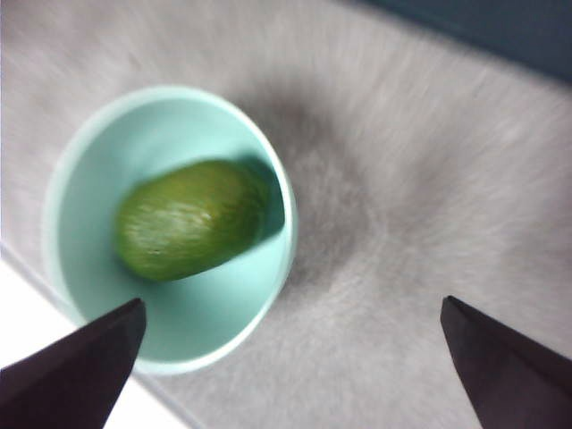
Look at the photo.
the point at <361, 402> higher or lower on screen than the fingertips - Lower.
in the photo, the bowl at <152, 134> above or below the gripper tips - Above.
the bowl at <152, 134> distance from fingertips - 13cm.
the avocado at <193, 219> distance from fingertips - 7cm.
